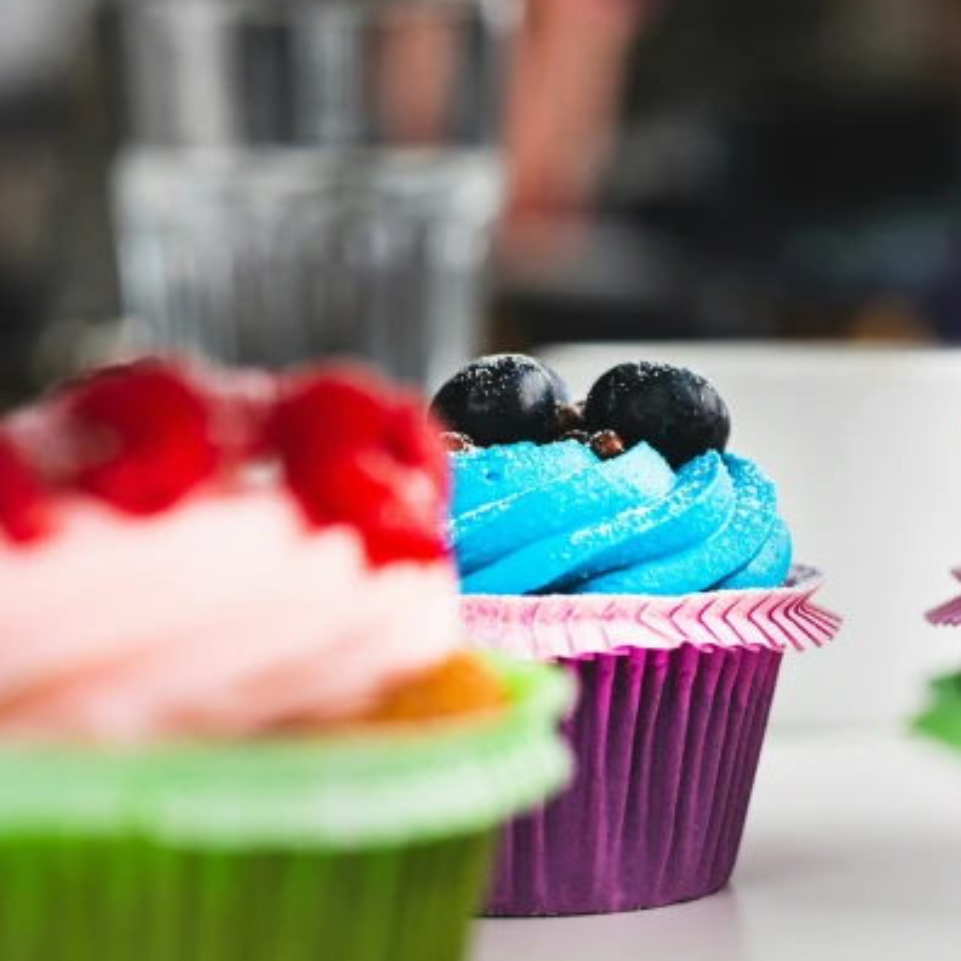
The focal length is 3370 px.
Let me know the depth of the point at (663, 452). A rough figure will do. Don't use digits.
fifty centimetres
Let me know the depth of the pink pleated cupcake wrapper located at (651, 622). A rough figure will do. Don't use digits.
forty-nine centimetres
Let me know the depth of the raspberry located at (365, 462). A rough figure will do. Don't use digits.
thirty-nine centimetres
Let me know the depth of the drinking glass located at (311, 156). A rough figure will do. Don't use digits.
seventy-seven centimetres
Let me know the depth of the fluted paper cupcake case located at (649, 738). A rough figure will do. Don't use digits.
fifty centimetres
Let me know the depth of the cupcake located at (624, 620). A rough figure will do. Don't use digits.
forty-eight centimetres
How much distance separates the camera from the white mug located at (862, 493)? A rough figure will do. Don't use digits.
fifty-nine centimetres
